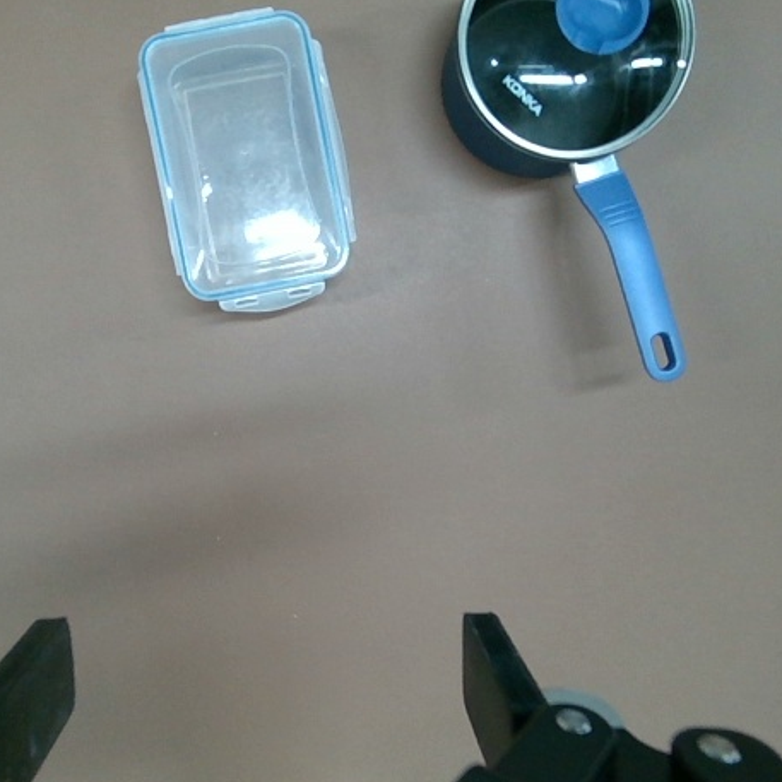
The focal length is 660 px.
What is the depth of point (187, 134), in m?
0.514
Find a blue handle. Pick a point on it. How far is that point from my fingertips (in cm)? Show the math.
Where the fingertips would meet: at (268, 627), depth ≈ 16.4 cm
Blue handle: at (606, 195), depth ≈ 49.3 cm
Ahead = object depth - fingertip depth = 49.3 - 16.4 = 32.9 cm
Right of the fingertips ≈ 23.1 cm
Down from the fingertips ≈ -20.2 cm
Straight-line distance = √(ahead² + right² + down²) = √(32.9² + 23.1² + (-20.2)²) = 45.0 cm
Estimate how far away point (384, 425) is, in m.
0.588
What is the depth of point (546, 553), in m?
0.598
